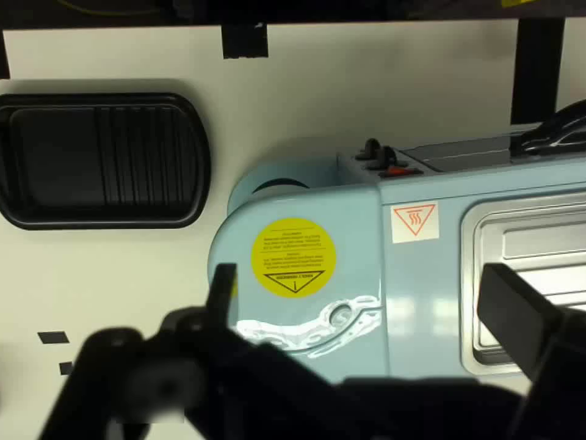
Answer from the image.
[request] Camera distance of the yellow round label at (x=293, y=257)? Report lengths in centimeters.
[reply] 34.4 cm
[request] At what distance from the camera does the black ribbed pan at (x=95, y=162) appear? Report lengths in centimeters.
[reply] 52.9 cm
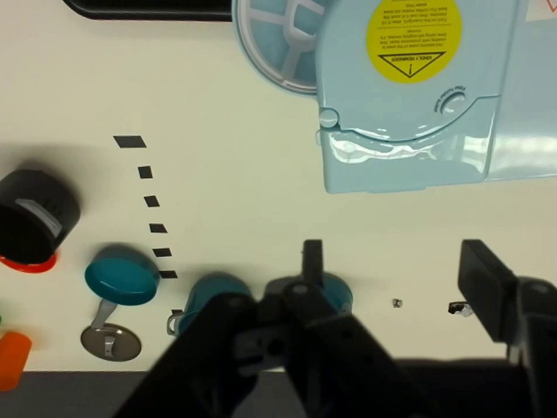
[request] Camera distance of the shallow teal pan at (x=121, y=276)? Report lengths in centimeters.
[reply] 73.5 cm
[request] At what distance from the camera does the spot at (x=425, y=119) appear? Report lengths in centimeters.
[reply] 32.3 cm
